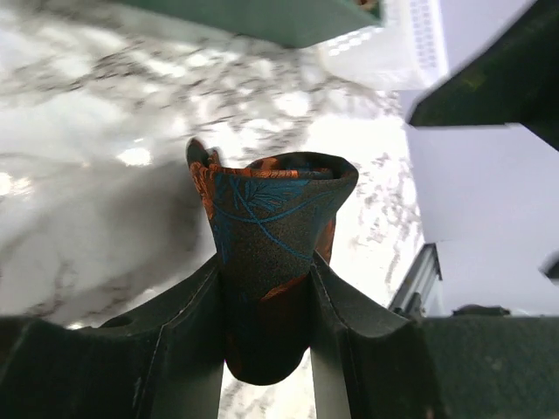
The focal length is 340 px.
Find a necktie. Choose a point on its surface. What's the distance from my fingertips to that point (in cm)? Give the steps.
Where the fingertips would meet: at (267, 256), depth ≈ 14.9 cm
Necktie: at (272, 209), depth ≈ 9.9 cm
Forward = object depth − fingertip depth = 9.9 − 14.9 = -5.0 cm
Right of the fingertips ≈ 0.4 cm
Down from the fingertips ≈ -2.0 cm
Total distance = √(forward² + right² + down²) = √((-5.0)² + 0.4² + (-2.0)²) = 5.4 cm
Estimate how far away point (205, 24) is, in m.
0.233
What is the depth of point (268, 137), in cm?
28.7
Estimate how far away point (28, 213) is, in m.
0.138
